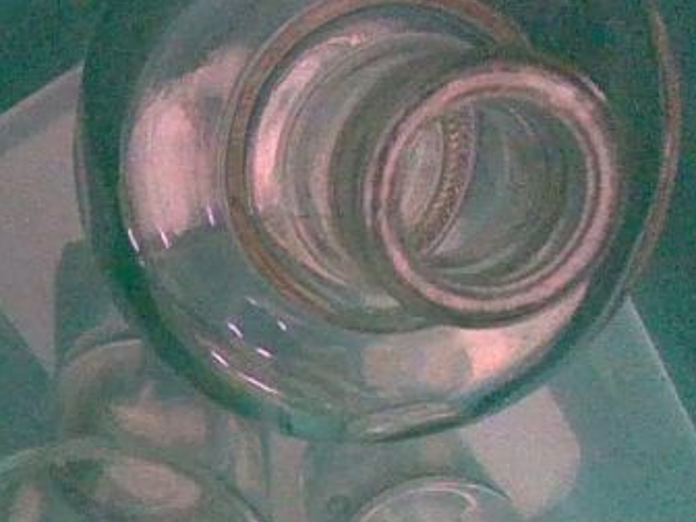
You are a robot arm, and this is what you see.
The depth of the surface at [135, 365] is 0.157 m.
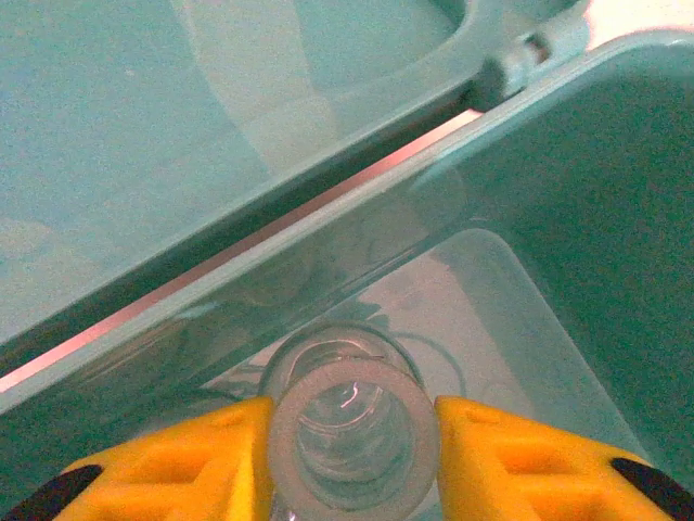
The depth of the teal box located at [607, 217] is 0.131 m.
